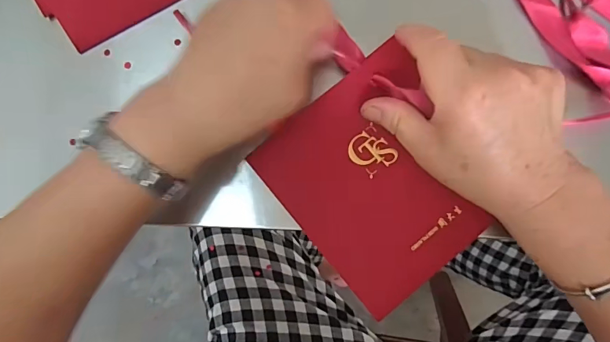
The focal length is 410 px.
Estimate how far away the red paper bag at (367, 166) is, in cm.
27.2
